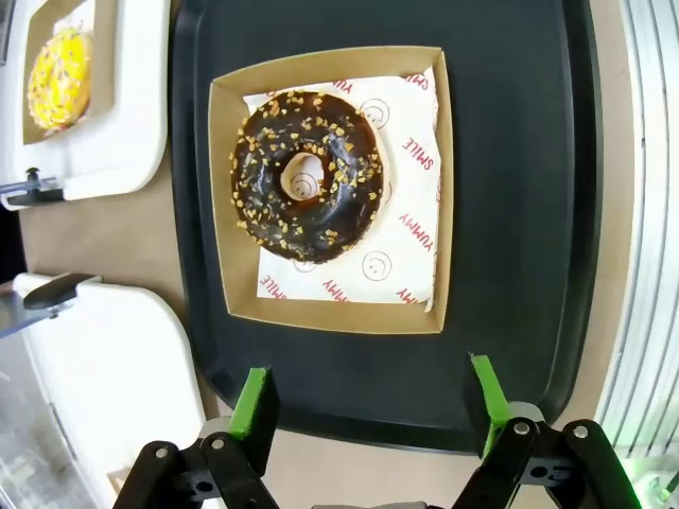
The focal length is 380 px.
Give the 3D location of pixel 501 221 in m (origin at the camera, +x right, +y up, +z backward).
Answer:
(0.091, 0.022, -0.203)

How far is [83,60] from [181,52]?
10.0 cm

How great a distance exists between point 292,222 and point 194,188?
10.1cm

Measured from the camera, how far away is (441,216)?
0.205 m

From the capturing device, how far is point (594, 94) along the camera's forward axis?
0.162m

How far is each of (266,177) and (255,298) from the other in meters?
0.081

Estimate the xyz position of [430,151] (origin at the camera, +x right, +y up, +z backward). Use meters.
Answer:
(0.050, 0.060, -0.201)

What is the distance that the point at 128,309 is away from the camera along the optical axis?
0.927 ft

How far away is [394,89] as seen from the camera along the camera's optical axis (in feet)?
0.646

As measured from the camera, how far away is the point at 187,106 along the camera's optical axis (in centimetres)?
24.1

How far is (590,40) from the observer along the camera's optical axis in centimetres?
15.4

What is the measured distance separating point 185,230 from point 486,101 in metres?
0.212

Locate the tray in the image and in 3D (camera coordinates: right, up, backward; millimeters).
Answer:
[530,190], at (107, 39, -194)

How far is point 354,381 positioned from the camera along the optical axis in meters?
0.255

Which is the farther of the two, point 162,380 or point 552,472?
point 162,380

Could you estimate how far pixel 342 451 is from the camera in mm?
273

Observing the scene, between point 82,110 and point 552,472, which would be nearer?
point 552,472

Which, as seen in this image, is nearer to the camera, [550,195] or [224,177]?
[550,195]
